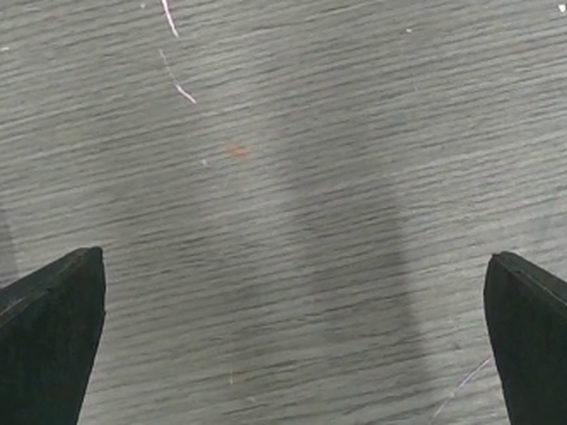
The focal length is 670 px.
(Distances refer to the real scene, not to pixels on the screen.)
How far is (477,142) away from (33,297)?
0.14 m

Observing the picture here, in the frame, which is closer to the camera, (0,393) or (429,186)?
(0,393)

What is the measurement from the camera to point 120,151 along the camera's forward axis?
209mm

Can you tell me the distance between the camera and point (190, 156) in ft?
0.68

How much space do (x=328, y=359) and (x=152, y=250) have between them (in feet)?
0.21

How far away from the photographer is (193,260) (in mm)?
208

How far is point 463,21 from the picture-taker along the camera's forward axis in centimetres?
20.3

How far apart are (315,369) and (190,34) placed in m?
0.11

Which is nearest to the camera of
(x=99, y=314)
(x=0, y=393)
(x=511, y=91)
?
(x=0, y=393)

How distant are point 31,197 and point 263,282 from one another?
77 millimetres

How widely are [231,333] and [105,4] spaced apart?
0.11 metres

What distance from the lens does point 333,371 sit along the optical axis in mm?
205

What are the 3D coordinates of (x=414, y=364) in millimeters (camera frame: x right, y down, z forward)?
(40, 46, 204)

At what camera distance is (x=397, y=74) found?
20.4 centimetres

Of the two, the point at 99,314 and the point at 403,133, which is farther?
the point at 403,133

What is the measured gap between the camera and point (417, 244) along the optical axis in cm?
20.4

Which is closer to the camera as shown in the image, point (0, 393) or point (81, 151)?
point (0, 393)

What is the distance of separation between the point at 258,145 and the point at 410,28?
5.9cm

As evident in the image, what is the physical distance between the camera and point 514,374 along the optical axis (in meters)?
0.13

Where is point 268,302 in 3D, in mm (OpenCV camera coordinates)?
(-4, 27, 206)

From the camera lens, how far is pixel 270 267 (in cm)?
20.6

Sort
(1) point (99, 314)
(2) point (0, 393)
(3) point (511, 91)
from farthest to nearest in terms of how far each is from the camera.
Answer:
(3) point (511, 91) > (1) point (99, 314) > (2) point (0, 393)

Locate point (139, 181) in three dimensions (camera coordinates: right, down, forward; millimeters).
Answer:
(-45, -10, 209)
